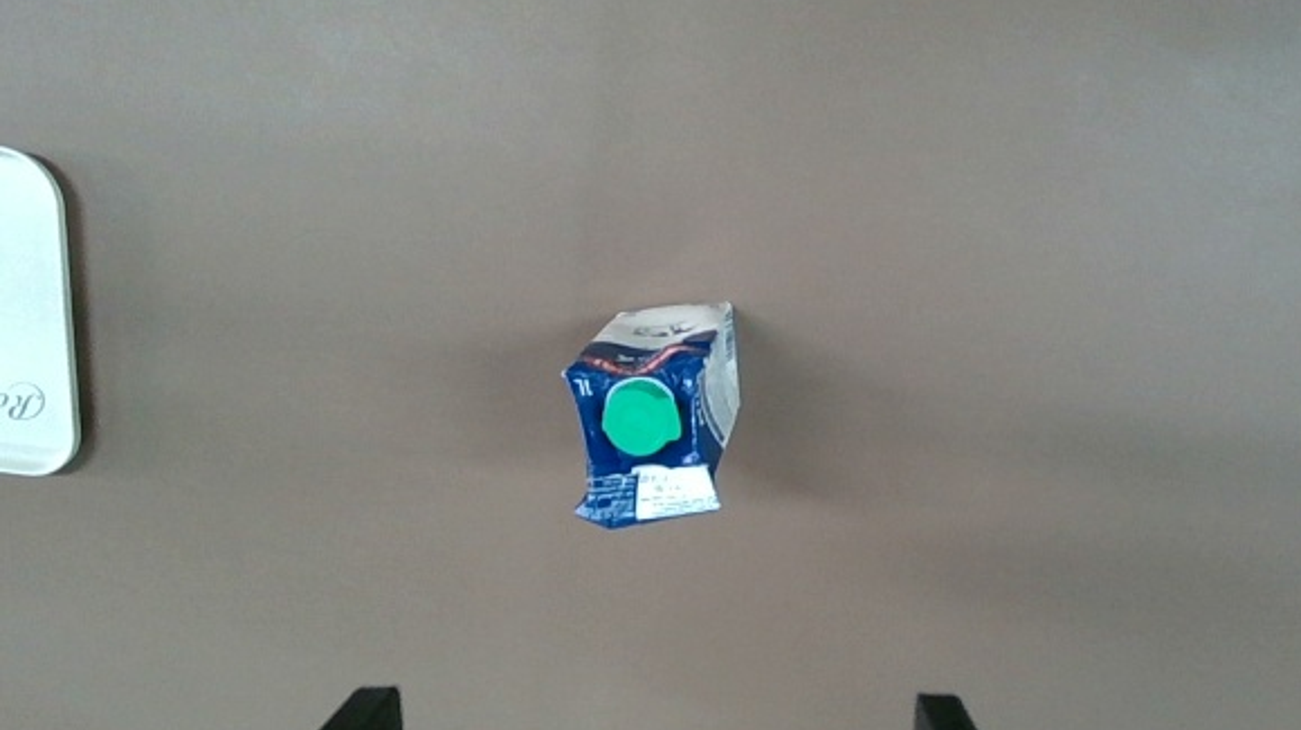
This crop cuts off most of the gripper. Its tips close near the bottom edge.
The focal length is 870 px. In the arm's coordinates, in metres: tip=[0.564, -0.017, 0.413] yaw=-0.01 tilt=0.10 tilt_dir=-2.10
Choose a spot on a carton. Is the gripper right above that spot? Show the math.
Carton: pixel (654, 421)
Spot straight below the gripper: (730, 380)
Gap right in the image ≈ -0.028 m
Gap up in the image ≈ 0.006 m (measured in the arm's xy plane; from this camera angle, the point appears below the landing spot)
Image right, in the arm's axes = (cos(yaw), sin(yaw)) = (cos(-0.01), sin(-0.01)) = (1.000, -0.010)
Image up, in the arm's axes = (-sin(yaw), cos(yaw)) = (0.010, 1.000)
Move = gap right × image right + gap up × image up = -0.028 × (1.000, -0.010) + 0.006 × (0.010, 1.000) = (-0.028, 0.006) m
New position = tip + move = (0.564, -0.017) + (-0.028, 0.006) = (0.536, -0.011) m
Distance to move = √((-0.028)² + 0.006²) = 0.029 m
Lined up (within 0.02 m)? 0.029 ≥ 0.02, so no
